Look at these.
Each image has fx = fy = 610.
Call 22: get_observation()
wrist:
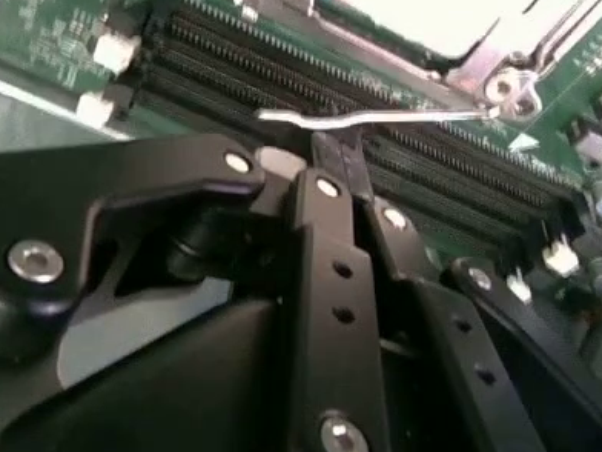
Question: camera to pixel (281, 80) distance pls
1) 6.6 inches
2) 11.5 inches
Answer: 1)

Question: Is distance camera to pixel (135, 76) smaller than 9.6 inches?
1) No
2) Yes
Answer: 2)

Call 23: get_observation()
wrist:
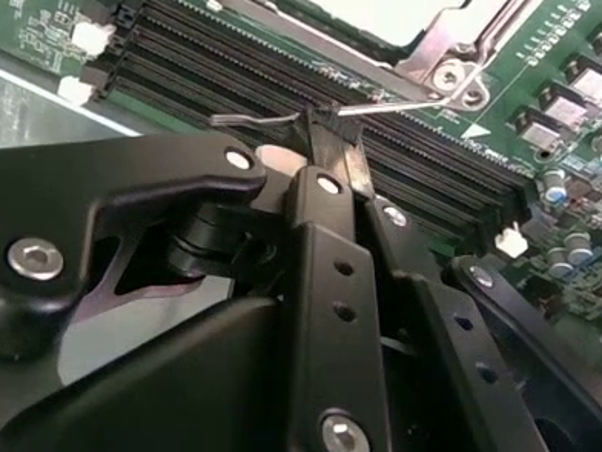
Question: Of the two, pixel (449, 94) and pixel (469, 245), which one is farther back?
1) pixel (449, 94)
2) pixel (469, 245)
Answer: 2)

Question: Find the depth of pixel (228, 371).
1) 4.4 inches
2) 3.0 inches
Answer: 2)

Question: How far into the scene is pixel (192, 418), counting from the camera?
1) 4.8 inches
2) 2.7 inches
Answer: 2)

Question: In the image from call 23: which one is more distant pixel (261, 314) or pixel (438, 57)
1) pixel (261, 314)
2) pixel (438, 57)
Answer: 2)

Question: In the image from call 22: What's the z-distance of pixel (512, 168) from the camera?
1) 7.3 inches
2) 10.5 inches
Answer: 1)

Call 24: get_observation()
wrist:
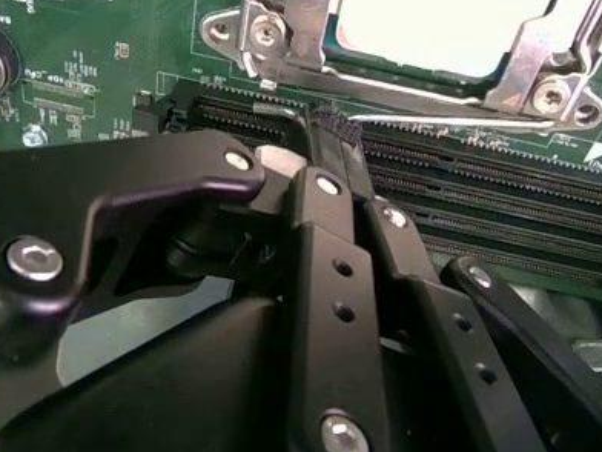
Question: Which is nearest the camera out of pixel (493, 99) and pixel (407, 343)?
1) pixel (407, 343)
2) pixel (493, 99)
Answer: 1)

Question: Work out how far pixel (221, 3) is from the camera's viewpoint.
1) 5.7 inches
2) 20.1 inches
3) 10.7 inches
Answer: 1)

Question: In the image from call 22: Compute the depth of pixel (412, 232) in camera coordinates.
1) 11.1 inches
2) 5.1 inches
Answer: 2)

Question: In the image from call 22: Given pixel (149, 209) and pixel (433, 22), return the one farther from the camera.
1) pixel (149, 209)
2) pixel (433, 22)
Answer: 2)

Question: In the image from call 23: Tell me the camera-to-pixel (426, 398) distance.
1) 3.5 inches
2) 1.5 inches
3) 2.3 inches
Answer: 1)

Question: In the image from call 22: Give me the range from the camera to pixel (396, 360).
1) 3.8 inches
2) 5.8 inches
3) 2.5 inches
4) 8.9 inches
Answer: 1)

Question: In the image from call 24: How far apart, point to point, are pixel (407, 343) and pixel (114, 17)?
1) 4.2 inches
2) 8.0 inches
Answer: 1)

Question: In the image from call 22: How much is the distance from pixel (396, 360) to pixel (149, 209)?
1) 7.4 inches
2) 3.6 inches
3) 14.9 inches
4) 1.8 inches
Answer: 4)

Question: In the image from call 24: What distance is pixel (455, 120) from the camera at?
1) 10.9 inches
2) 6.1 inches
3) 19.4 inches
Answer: 2)

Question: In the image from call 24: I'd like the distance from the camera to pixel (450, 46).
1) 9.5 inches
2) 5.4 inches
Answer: 2)

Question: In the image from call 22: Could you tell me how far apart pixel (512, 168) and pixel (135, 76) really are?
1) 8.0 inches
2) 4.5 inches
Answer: 2)

